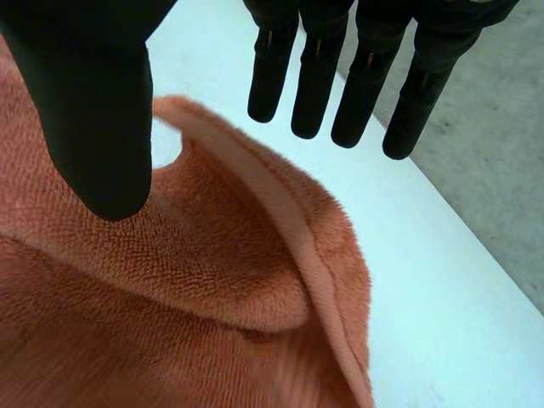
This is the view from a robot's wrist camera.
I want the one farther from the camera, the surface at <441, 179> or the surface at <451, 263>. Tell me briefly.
Looks like the surface at <441, 179>.
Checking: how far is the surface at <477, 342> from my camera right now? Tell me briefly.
33.7 centimeters or so.
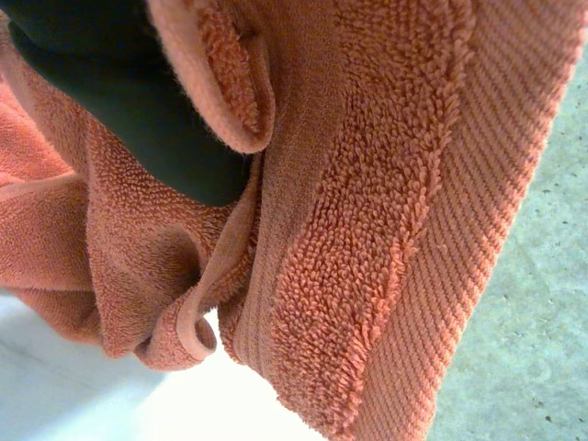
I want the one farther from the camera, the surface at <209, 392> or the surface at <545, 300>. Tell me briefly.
Looks like the surface at <545, 300>.
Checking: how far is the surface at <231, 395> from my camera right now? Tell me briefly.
32.4 centimeters or so.
